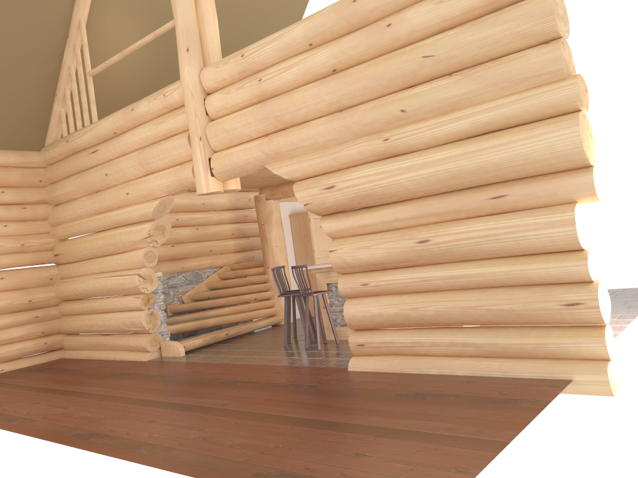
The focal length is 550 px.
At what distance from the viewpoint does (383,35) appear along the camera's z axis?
20.7ft

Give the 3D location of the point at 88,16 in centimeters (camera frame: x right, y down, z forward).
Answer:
(-454, -438, 1086)

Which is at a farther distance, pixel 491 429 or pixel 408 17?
pixel 408 17

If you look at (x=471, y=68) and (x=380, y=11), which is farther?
(x=380, y=11)

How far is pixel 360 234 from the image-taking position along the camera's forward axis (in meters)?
6.81

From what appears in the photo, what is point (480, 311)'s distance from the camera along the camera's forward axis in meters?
5.69

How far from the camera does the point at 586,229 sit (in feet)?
17.4

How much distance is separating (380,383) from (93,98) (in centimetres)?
804

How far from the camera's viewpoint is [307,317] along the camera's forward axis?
8.71m

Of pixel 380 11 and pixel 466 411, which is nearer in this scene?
pixel 466 411

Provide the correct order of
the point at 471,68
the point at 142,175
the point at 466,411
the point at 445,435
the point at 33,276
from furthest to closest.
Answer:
1. the point at 33,276
2. the point at 142,175
3. the point at 471,68
4. the point at 466,411
5. the point at 445,435

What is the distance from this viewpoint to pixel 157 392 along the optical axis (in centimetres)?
705

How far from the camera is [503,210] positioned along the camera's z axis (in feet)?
18.6

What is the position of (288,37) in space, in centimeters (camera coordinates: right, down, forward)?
(-40, -262, 715)

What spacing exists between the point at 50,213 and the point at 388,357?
8.40 meters

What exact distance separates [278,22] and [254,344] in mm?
8700

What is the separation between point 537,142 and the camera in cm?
520

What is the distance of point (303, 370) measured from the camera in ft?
23.5

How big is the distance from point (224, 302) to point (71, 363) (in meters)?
3.16

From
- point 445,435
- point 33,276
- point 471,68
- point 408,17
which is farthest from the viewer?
point 33,276

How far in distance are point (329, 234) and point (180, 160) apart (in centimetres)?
320

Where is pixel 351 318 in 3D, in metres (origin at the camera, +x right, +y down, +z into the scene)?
(0.39, 0.97, 6.77)

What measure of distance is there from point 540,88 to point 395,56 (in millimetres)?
1657
